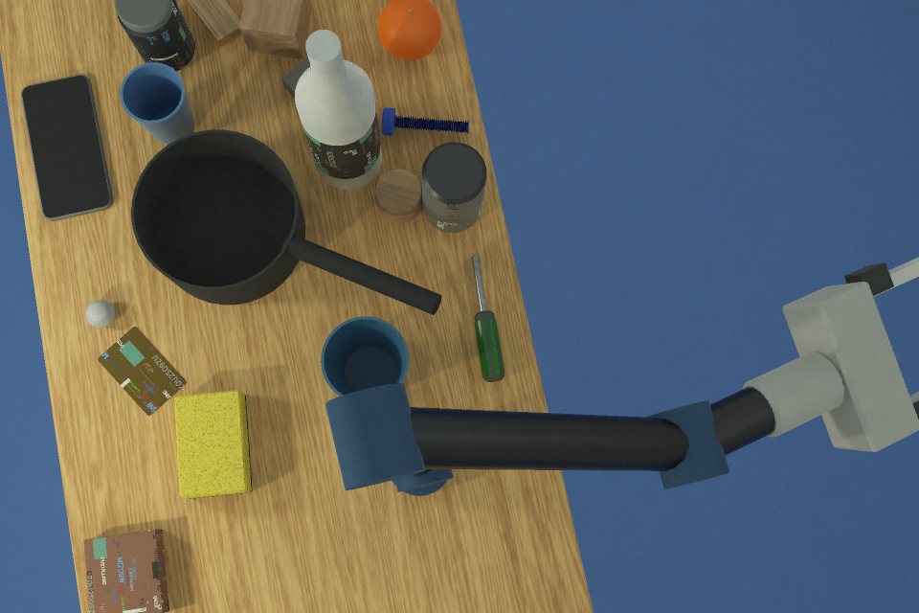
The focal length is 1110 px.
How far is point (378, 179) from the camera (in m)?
1.207
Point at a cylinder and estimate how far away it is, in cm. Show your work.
Location: (398, 195)
Endpoints: (398, 168), (398, 222)
Size in the image = 222 - 168 = 54 px
True size ≈ 5.9 cm
Distance from the camera = focal length * true size / size in the image = 1110 * 5.9 / 54 = 121.3 cm
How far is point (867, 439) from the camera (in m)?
0.893
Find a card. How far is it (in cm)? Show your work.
Location: (142, 371)
Endpoints: (116, 342), (168, 400)
Size in the image = sqrt((168 - 116)^2 + (400 - 342)^2) = 78 px
True size ≈ 8.5 cm
Distance from the camera = focal length * true size / size in the image = 1110 * 8.5 / 78 = 121.0 cm
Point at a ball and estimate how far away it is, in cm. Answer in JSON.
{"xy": [100, 313], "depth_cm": 118.3}
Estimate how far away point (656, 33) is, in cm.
225.4
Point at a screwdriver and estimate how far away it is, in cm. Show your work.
Location: (486, 332)
Endpoints: (474, 255), (494, 382)
Size in the image = sqrt((494 - 474)^2 + (382 - 255)^2) = 129 px
True size ≈ 14.1 cm
Distance from the camera = focal length * true size / size in the image = 1110 * 14.1 / 129 = 121.3 cm
